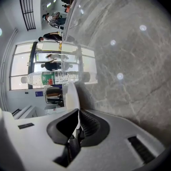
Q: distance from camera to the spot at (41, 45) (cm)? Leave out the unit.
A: 241.4
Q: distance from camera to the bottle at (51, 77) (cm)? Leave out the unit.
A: 18.4
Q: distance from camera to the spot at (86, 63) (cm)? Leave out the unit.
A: 11.0
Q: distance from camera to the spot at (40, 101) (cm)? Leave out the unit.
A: 233.1
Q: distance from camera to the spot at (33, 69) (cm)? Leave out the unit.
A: 231.1
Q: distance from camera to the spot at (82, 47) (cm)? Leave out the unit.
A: 11.9
